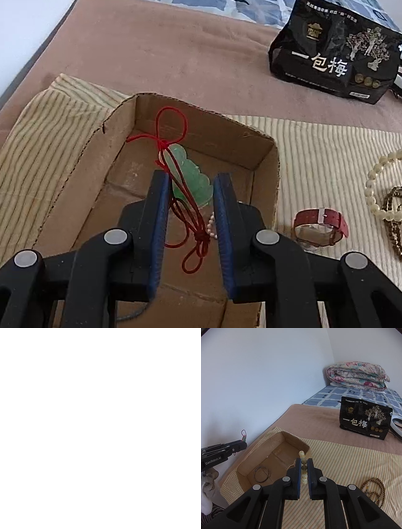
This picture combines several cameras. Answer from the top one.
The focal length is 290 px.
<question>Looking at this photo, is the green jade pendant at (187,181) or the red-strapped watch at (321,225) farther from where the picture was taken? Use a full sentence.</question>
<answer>Given the green jade pendant at (187,181) and the red-strapped watch at (321,225), the farther one from the lens is the red-strapped watch.</answer>
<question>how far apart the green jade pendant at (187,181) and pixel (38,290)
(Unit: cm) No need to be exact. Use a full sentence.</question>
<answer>Taking depth into account, the green jade pendant at (187,181) and pixel (38,290) are 8 cm apart.</answer>
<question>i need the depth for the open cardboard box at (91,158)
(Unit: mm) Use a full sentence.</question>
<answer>In this image, the depth of the open cardboard box at (91,158) is roughly 265 mm.</answer>
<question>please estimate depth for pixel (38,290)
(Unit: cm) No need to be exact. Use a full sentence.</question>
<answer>From where the picture was taken, pixel (38,290) is about 6 cm away.</answer>
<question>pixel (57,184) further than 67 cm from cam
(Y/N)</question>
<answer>N.</answer>
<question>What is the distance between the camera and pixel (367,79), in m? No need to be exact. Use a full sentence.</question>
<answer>Pixel (367,79) sits 0.45 m from the camera.</answer>
